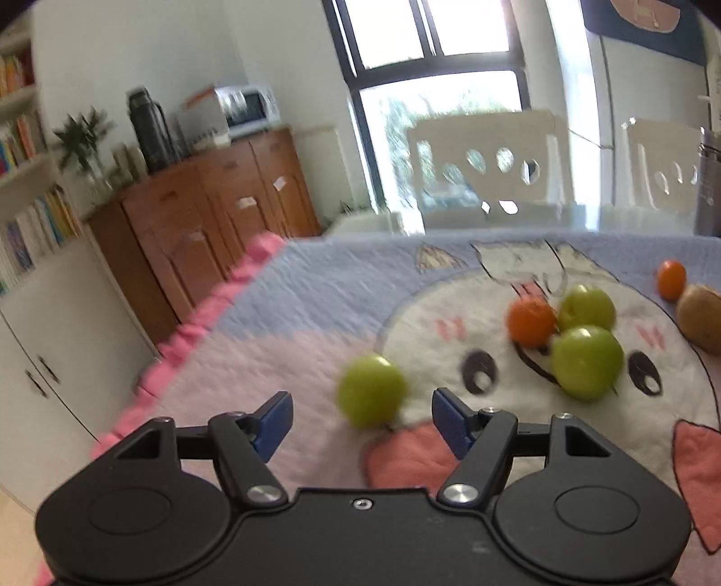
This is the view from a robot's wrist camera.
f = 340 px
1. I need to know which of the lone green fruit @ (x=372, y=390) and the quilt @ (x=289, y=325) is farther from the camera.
The quilt
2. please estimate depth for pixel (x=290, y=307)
About 35.2cm
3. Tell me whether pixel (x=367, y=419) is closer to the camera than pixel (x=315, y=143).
Yep
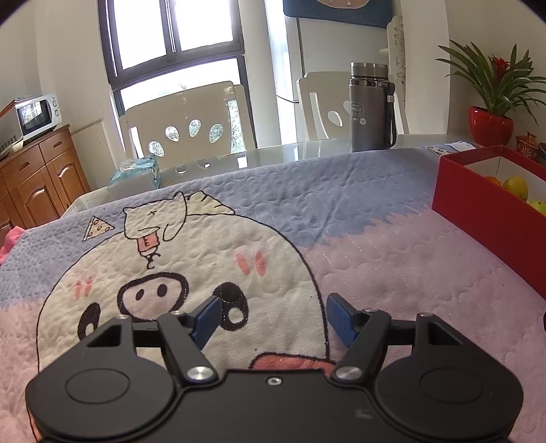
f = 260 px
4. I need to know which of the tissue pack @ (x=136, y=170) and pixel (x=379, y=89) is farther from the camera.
The tissue pack @ (x=136, y=170)
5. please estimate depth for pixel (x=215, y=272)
About 21.4cm
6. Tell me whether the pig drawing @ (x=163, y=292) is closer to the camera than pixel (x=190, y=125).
Yep
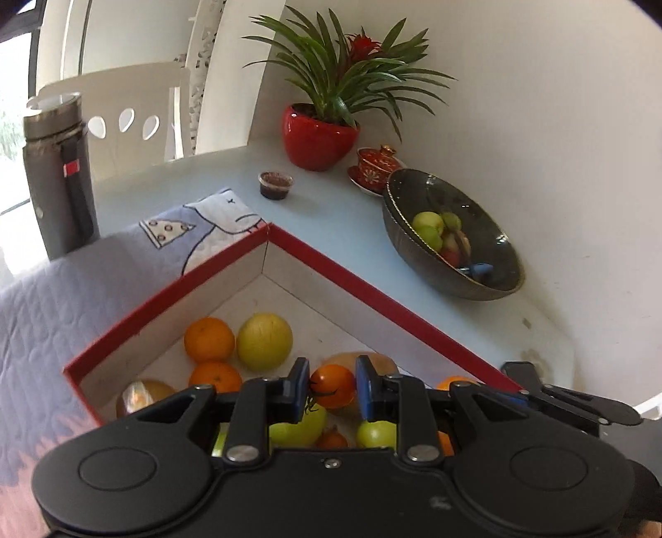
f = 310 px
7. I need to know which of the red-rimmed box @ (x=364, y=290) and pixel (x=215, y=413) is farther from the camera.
The red-rimmed box @ (x=364, y=290)
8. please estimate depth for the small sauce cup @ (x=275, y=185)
About 45.6cm
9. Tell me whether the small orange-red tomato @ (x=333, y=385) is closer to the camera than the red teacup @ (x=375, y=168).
Yep
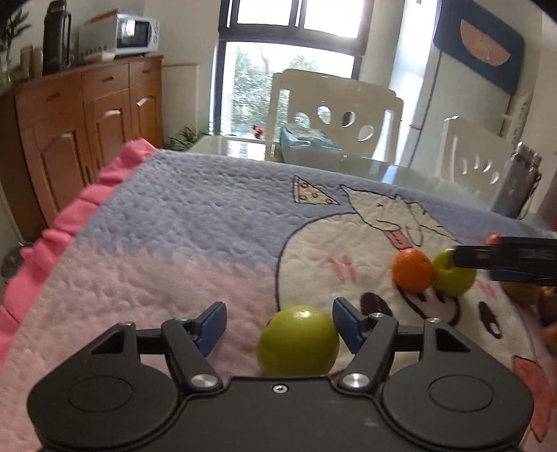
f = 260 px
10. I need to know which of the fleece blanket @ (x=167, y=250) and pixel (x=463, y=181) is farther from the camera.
Pixel (x=463, y=181)
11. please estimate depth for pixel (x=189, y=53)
About 138.2cm
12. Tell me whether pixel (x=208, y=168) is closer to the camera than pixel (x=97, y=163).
Yep
